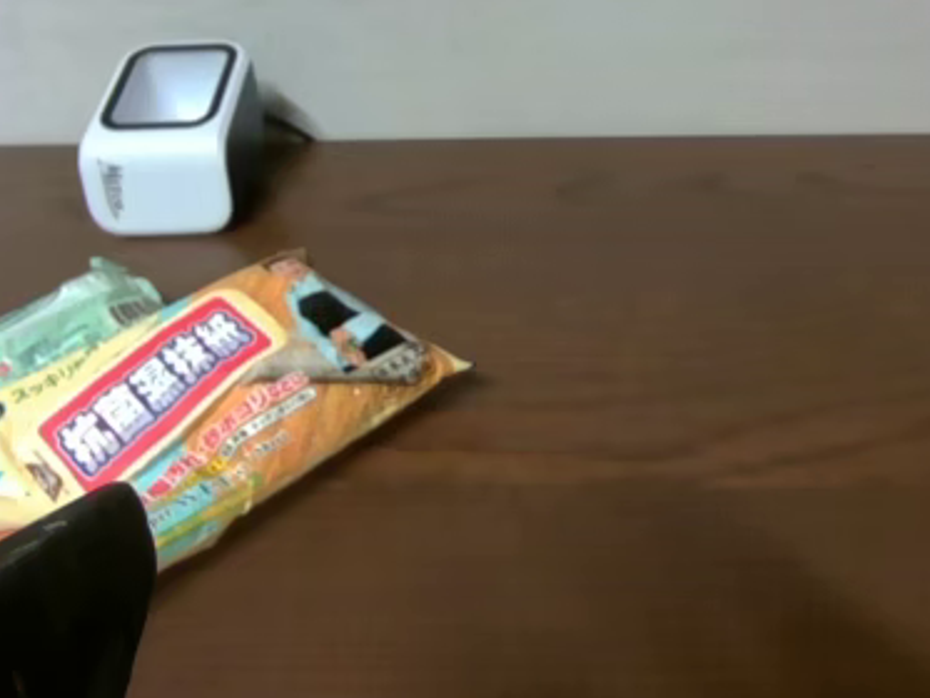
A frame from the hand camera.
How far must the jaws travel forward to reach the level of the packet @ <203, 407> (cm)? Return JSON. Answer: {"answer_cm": 17.6}
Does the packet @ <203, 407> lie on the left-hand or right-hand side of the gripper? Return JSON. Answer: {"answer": "left"}
